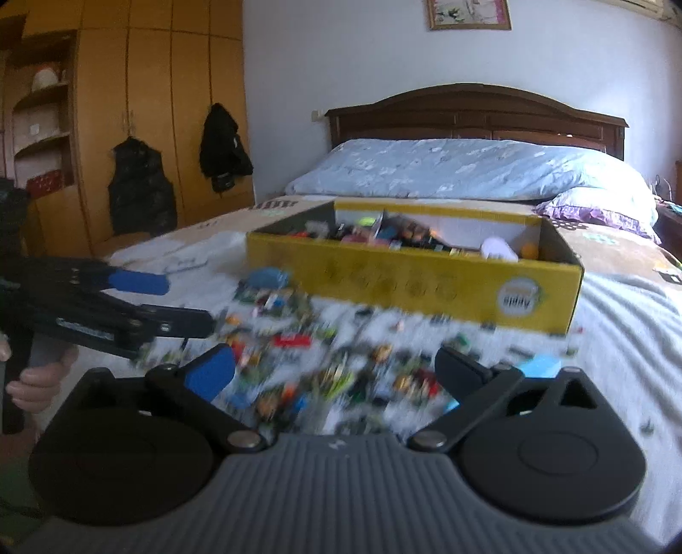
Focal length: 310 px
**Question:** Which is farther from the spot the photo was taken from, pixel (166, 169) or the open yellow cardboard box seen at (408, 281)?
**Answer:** Pixel (166, 169).

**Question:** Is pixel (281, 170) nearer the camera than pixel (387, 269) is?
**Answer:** No.

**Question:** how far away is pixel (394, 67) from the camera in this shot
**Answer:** Around 1.90 m.

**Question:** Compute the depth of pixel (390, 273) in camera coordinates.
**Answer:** Around 0.42 m.

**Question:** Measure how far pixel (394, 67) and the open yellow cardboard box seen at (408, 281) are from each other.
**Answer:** Around 2.10 m.

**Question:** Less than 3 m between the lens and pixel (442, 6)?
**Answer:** Yes.

